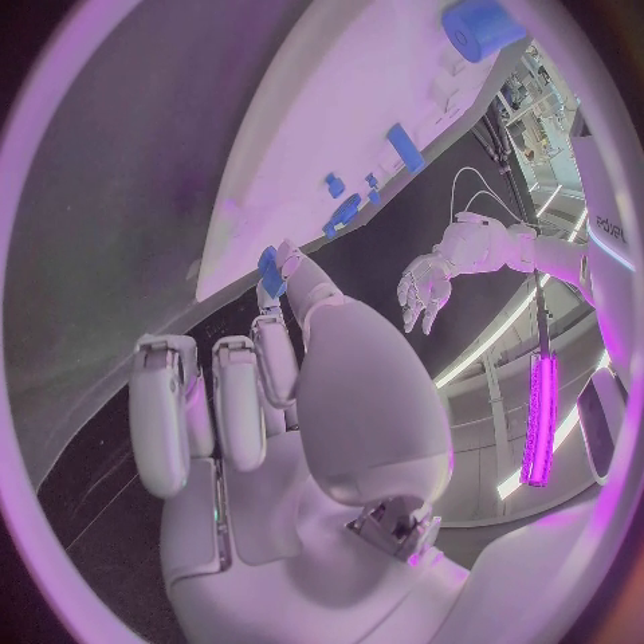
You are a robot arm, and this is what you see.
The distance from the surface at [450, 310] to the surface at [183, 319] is 1385 mm.
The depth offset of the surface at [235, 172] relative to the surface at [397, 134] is -36 mm.
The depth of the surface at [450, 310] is 1047 mm.
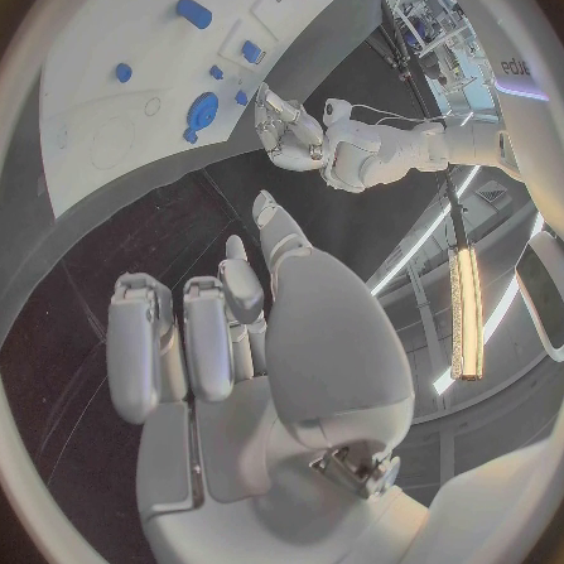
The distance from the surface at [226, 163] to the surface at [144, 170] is 814 mm.
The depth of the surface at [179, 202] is 778 mm.
